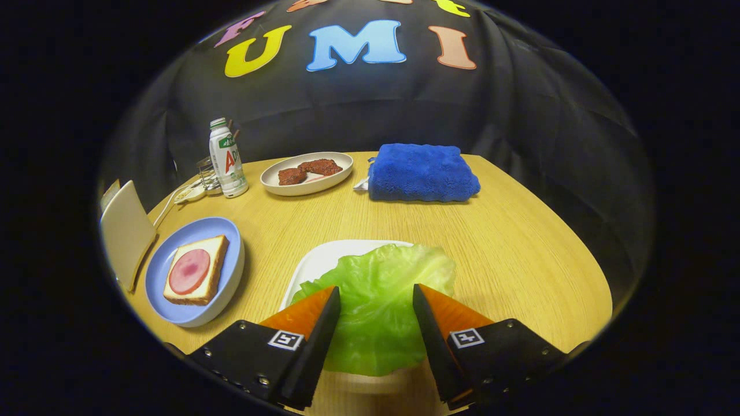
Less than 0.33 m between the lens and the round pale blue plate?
yes
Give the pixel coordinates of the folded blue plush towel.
422,172
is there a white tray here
yes
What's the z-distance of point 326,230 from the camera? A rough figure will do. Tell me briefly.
0.26 m or so.
